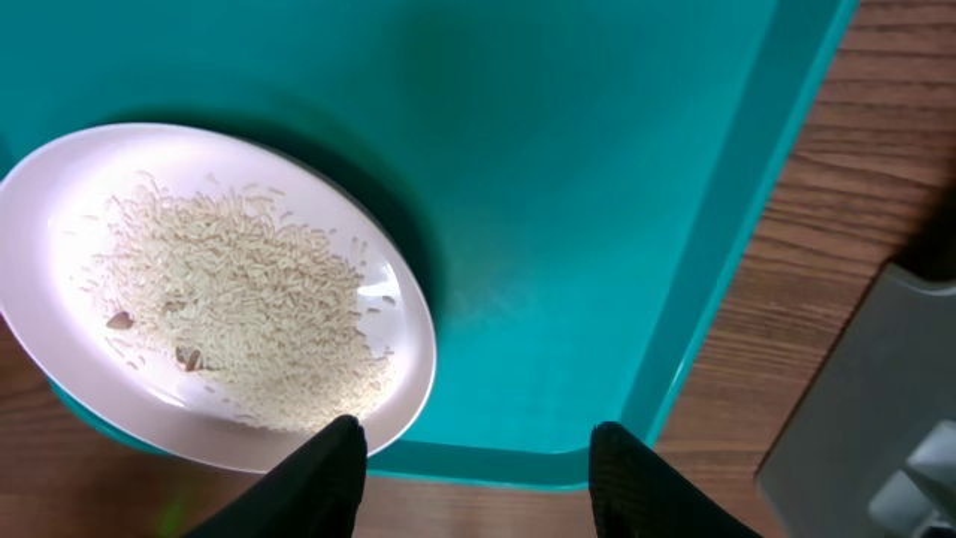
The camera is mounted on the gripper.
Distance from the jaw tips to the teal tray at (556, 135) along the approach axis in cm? 11.3
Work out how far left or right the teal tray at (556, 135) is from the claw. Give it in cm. right: 2.9
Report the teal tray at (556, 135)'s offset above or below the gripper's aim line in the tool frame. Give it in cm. up: 3.8
